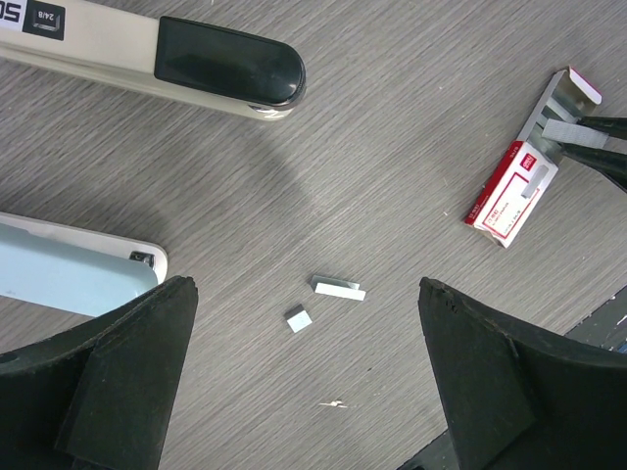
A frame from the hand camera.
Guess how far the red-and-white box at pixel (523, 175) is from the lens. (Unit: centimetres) 26.9 centimetres.
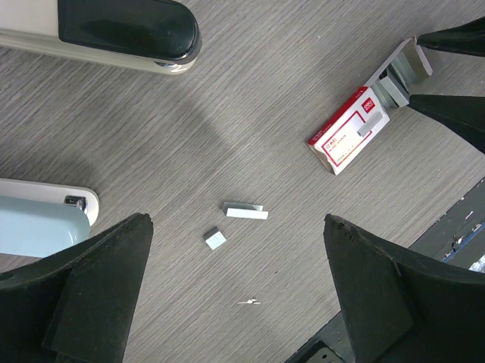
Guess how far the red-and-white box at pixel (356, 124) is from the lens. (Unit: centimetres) 24.7 centimetres.
